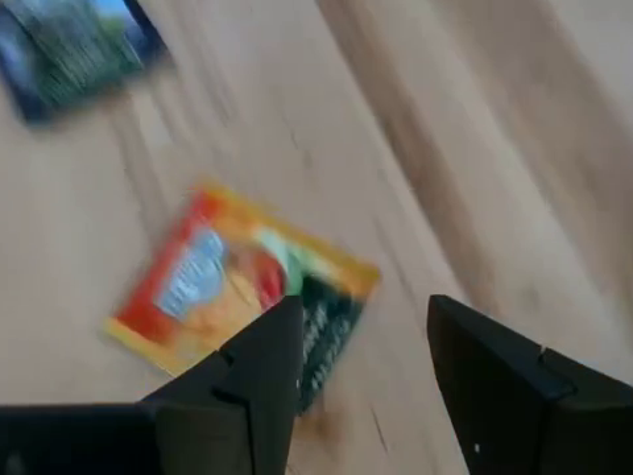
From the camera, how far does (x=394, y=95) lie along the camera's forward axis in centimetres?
17.7

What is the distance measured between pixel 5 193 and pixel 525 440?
207 millimetres

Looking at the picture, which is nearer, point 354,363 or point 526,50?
point 354,363

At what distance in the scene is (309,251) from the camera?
16.2cm

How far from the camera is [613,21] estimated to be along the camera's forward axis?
0.579ft

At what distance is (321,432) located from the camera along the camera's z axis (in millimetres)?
147

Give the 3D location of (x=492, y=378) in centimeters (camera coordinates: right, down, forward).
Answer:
(3.0, 2.4, 7.1)

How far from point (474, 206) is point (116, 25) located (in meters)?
0.176

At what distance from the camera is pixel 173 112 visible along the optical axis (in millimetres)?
184

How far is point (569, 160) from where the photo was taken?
0.536 feet

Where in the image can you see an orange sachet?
(243,313)

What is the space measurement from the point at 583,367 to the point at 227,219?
13.0 centimetres

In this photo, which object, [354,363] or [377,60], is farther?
[377,60]

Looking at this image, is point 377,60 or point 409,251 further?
point 377,60

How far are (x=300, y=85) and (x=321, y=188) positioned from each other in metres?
0.048

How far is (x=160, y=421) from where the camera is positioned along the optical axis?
35mm

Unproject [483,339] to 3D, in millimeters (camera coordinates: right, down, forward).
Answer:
(31, 19, 77)

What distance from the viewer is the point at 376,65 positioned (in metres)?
0.181
